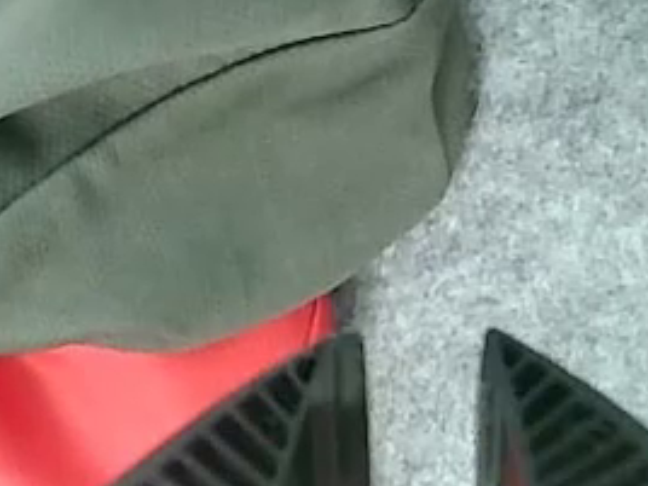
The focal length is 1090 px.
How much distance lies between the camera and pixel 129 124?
191 mm

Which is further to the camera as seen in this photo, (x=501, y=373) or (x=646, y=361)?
(x=646, y=361)

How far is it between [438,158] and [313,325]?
1.60 inches

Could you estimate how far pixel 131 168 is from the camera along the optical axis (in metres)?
0.19

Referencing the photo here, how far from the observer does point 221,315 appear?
0.654ft

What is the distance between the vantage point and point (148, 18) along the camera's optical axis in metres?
0.18

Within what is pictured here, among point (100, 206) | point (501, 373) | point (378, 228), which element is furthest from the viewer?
point (378, 228)

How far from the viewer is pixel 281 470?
0.356 feet

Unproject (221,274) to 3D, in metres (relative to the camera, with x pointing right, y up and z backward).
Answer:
(-0.018, -0.006, -0.199)

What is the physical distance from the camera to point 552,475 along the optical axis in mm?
106

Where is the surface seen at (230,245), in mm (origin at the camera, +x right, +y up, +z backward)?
(-17, 0, -200)

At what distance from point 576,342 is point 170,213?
93mm

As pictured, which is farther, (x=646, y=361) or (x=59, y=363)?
(x=646, y=361)

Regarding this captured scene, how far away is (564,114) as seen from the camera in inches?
8.73

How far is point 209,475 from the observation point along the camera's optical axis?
0.11 meters

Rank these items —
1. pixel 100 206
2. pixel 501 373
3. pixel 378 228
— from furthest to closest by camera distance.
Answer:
1. pixel 378 228
2. pixel 100 206
3. pixel 501 373

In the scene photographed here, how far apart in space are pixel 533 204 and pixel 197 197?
0.07m

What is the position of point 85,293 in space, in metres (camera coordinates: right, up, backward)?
(-0.040, -0.008, -0.188)

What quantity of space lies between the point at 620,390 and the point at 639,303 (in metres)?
0.02

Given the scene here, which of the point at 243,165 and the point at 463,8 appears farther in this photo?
the point at 463,8

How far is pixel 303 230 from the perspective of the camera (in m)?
0.21

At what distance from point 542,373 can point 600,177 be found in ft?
0.35

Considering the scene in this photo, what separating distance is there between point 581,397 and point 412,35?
0.293 feet
